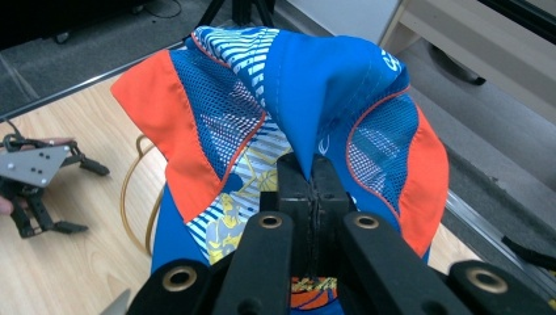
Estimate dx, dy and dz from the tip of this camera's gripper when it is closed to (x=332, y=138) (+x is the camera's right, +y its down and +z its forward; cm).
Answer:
(1.7, -1.5, 2.0)

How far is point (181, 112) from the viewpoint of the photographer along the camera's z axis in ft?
0.448

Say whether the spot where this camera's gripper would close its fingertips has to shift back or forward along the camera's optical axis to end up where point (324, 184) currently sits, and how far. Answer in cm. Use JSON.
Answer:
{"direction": "back", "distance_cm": 2.4}

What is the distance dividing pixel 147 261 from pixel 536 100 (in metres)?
1.477

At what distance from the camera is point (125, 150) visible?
0.506m

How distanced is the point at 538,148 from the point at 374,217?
197.3 cm

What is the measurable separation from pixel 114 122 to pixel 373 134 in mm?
532

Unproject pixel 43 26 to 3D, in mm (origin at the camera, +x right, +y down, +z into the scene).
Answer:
(-1072, -598, 1300)

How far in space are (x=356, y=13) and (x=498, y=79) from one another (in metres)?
0.721

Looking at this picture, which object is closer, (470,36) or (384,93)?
(384,93)

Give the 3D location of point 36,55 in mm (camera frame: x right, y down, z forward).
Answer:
(-1175, -494, 1377)

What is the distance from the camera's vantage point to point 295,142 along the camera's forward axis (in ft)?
0.315

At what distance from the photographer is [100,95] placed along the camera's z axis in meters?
0.559

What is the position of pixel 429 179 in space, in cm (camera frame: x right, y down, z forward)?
(7.0, 1.0, 13.1)

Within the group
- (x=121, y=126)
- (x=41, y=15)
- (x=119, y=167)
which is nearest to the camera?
(x=119, y=167)

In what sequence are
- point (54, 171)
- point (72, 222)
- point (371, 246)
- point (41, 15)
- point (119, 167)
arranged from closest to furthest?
1. point (371, 246)
2. point (54, 171)
3. point (72, 222)
4. point (119, 167)
5. point (41, 15)

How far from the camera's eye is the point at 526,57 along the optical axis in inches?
42.57

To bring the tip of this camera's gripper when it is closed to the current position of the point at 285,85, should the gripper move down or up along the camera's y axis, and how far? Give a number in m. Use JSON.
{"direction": "up", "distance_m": 0.031}

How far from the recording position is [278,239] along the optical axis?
6.4 cm

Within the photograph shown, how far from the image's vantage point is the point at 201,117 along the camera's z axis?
13.5cm

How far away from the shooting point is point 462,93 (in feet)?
5.416

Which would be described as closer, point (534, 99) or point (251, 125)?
point (251, 125)

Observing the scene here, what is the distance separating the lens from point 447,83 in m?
1.679

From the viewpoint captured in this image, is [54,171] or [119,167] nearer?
[54,171]

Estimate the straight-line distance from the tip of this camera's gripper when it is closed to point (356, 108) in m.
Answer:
0.040

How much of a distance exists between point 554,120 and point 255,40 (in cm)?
151.2

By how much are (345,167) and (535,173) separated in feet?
5.890
